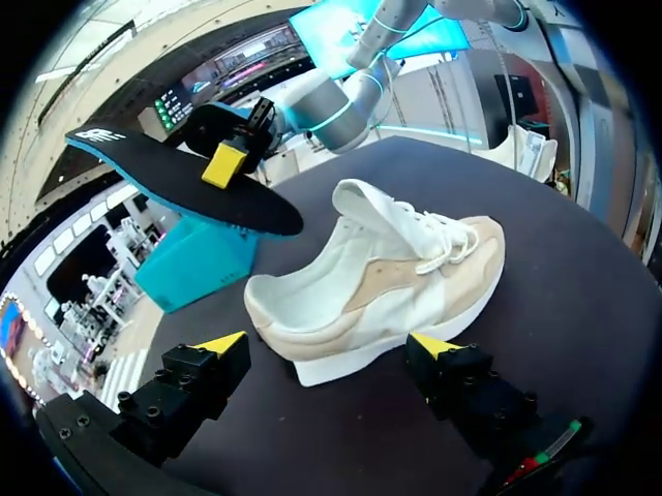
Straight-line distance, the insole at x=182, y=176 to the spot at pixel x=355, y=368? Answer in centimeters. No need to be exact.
about 22 cm
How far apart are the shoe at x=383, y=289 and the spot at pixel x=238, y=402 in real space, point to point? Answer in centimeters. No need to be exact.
about 23 cm
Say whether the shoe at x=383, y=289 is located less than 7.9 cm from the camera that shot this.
no
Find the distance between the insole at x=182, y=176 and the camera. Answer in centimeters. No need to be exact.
about 12 cm
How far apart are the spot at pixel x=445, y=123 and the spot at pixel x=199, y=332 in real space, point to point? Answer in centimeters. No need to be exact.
about 425 cm
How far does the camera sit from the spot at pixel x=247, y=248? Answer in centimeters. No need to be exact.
about 47 cm
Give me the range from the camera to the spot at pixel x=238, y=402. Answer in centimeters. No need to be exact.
about 21 cm
